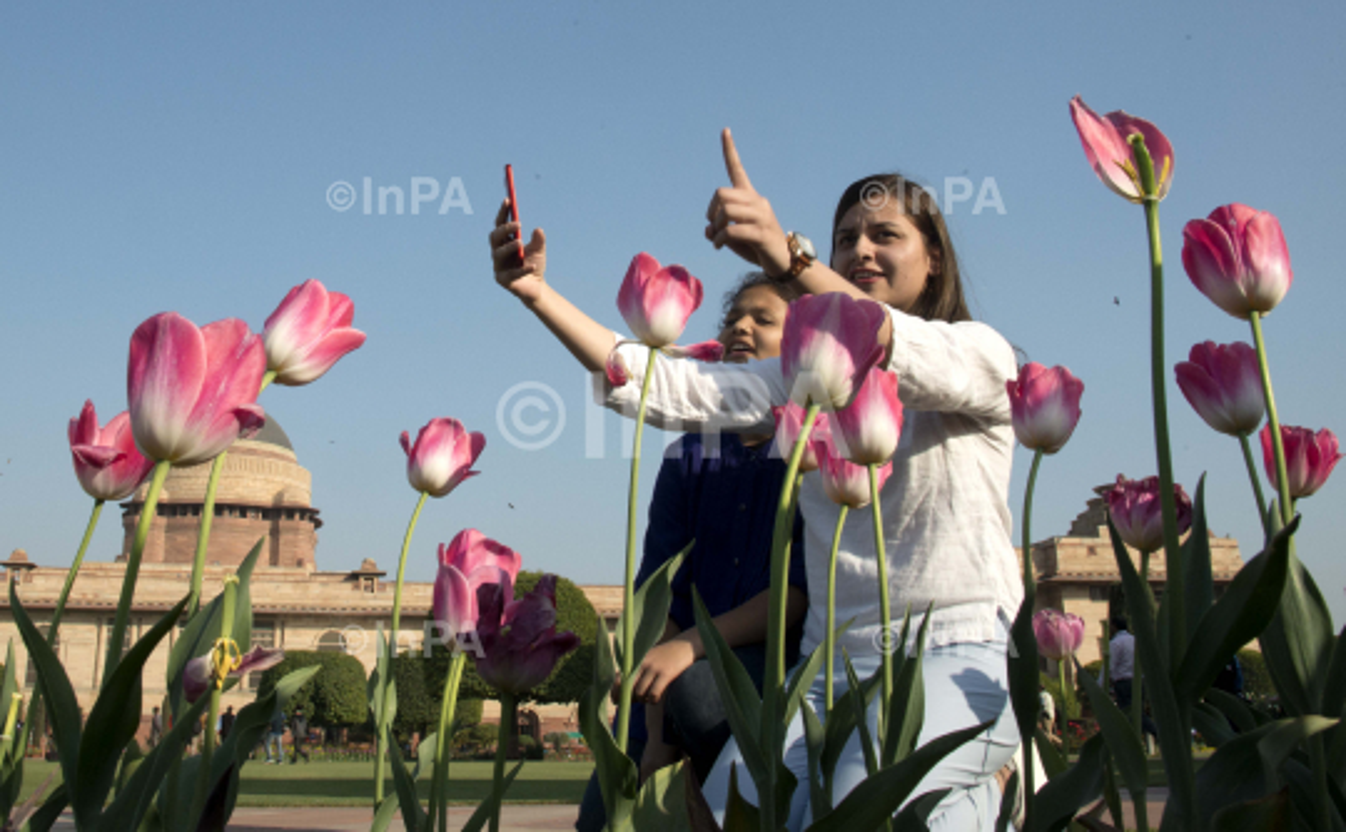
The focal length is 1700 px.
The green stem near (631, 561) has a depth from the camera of 44.7 in.
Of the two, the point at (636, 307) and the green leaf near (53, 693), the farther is the point at (636, 307).
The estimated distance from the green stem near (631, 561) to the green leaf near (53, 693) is 14.5 in.
